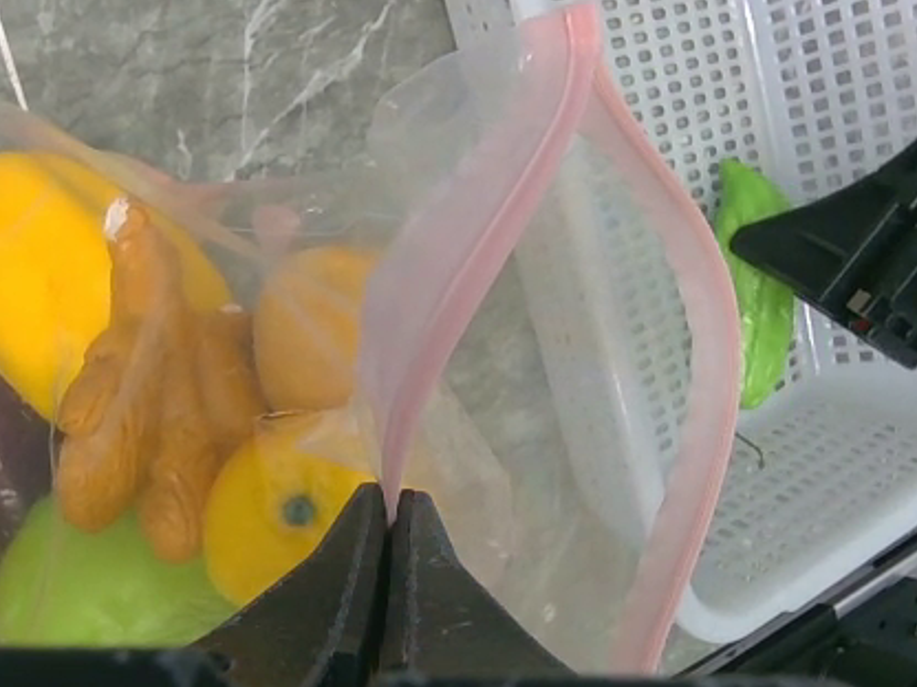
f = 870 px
Approach-axis distance from fingertips to the zip-top bag located at (525, 467), please. Use inches. Write numbers in words.
Seven inches
From the wrist camera view, is the zip-top bag located at (525, 467) on the gripper's left side? True or false?
False
